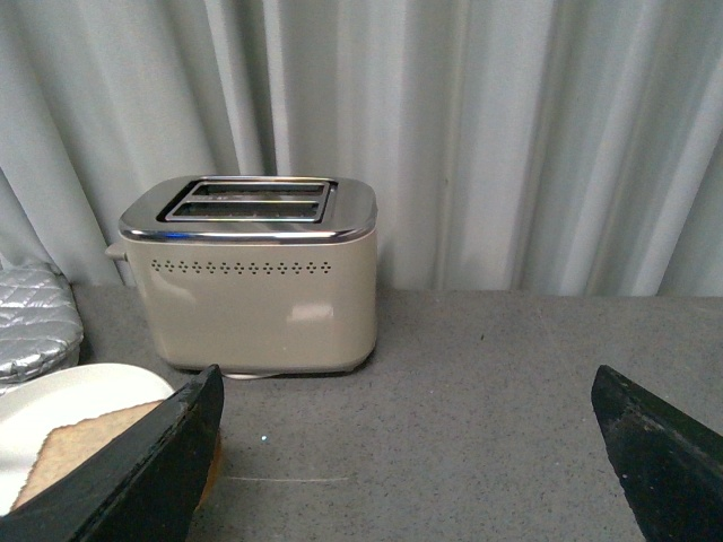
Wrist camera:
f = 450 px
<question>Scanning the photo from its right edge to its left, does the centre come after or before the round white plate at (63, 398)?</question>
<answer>before</answer>
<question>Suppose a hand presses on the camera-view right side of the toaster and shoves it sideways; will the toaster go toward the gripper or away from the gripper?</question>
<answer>away from the gripper</answer>
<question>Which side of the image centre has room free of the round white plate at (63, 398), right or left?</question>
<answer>right</answer>
